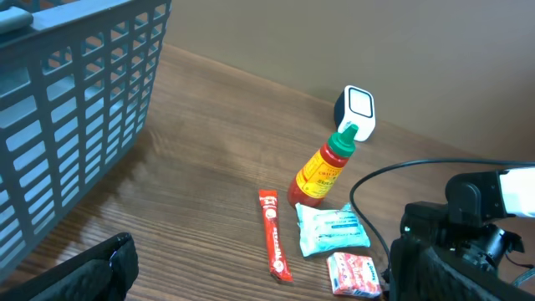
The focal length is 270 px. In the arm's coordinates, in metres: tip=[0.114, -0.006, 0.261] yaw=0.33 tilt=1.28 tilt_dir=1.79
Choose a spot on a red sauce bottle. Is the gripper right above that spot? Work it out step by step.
Red sauce bottle: at (316, 176)
Spot straight below the gripper: below the image
Error right in the image ≈ 0.154 m
Error up in the image ≈ 0.237 m
Image right, in the arm's axes = (cos(yaw), sin(yaw)) = (cos(0.33), sin(0.33)) = (0.946, 0.324)
Image up, in the arm's axes = (-sin(yaw), cos(yaw)) = (-0.324, 0.946)
Move = error right · image right + error up · image up = 0.154 · (0.946, 0.324) + 0.237 · (-0.324, 0.946) = (0.069, 0.274) m
Target = tip + move = (0.114, -0.006) + (0.069, 0.274) = (0.183, 0.268) m
Length of the move = √(0.069² + 0.274²) = 0.283 m
Lined up (within 0.02 m)? 0.283 ≥ 0.02, so no
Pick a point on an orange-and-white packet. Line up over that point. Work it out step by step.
Orange-and-white packet: at (279, 270)
Spot straight below the gripper: below the image
Error right in the image ≈ 0.118 m
Error up in the image ≈ 0.112 m
Image right, in the arm's axes = (cos(yaw), sin(yaw)) = (cos(0.33), sin(0.33)) = (0.946, 0.324)
Image up, in the arm's axes = (-sin(yaw), cos(yaw)) = (-0.324, 0.946)
Move = error right · image right + error up · image up = 0.118 · (0.946, 0.324) + 0.112 · (-0.324, 0.946) = (0.075, 0.144) m
Target = tip + move = (0.114, -0.006) + (0.075, 0.144) = (0.189, 0.138) m
Length of the move = √(0.075² + 0.144²) = 0.162 m
Lined up before the move (within 0.02 m)? 0.162 ≥ 0.02, so no
